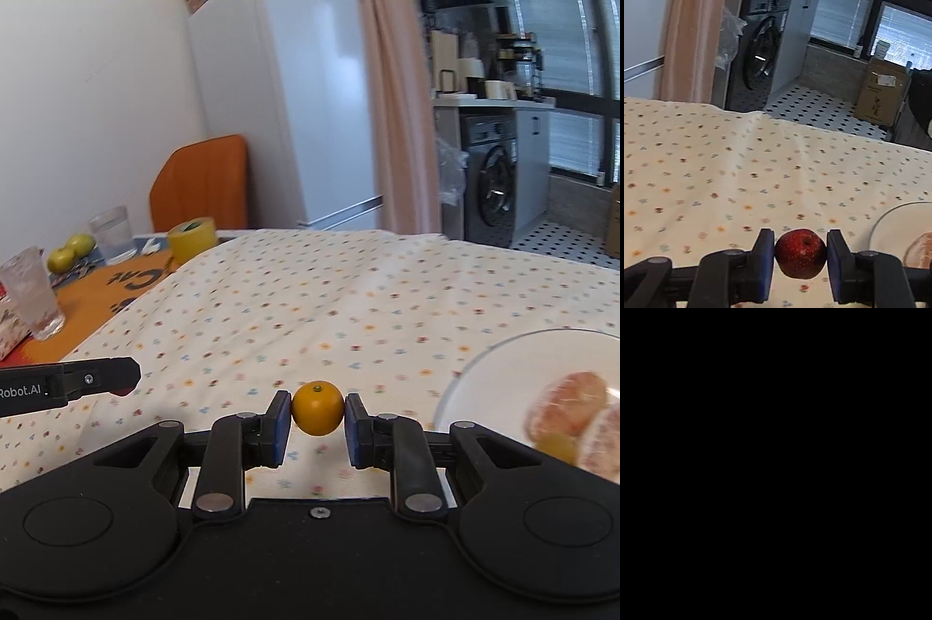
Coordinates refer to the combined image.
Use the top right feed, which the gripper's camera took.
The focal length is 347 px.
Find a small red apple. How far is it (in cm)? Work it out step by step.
Pixel: (801, 253)
Endpoints: (800, 229), (800, 279)
Span in the image = 279 − 229 = 50 px
Real span ≈ 2.1 cm
Distance = focal length × real span ÷ span in the image = 347 × 2.1 ÷ 50 = 14.6 cm
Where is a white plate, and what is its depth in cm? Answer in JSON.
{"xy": [887, 224], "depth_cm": 30.7}
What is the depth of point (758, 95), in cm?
203.9
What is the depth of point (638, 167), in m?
0.340
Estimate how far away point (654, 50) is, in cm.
103.2
